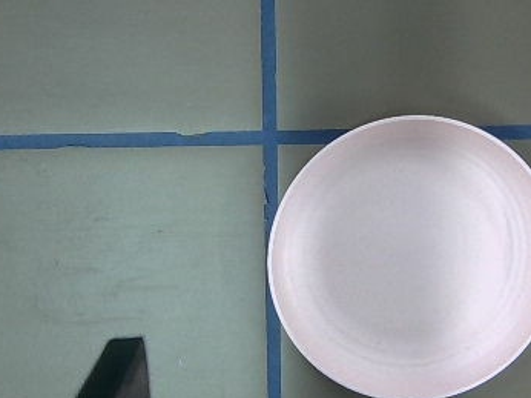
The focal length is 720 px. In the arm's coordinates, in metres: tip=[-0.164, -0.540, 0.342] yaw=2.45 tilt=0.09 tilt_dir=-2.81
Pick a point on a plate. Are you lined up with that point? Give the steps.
Plate: at (415, 257)
Spot straight below the gripper: (315, 179)
Gap right in the picture ≈ 0.070 m
Gap up in the picture ≈ -0.058 m
Picture right, in the arm's axes = (cos(yaw), sin(yaw)) = (cos(2.45), sin(2.45)) = (-0.770, 0.638)
Picture up, in the arm's axes = (-sin(yaw), cos(yaw)) = (-0.638, -0.770)
Move = gap right × picture right + gap up × picture up = 0.070 × (-0.770, 0.638) + (-0.058) × (-0.638, -0.770) = (-0.017, 0.089) m
Goal = tip + move = (-0.164, -0.540) + (-0.017, 0.089) = (-0.181, -0.451) m
Length of the move = √((-0.017)² + 0.089²) = 0.091 m
Lined up (within 0.02 m)? 0.091 ≥ 0.02, so no
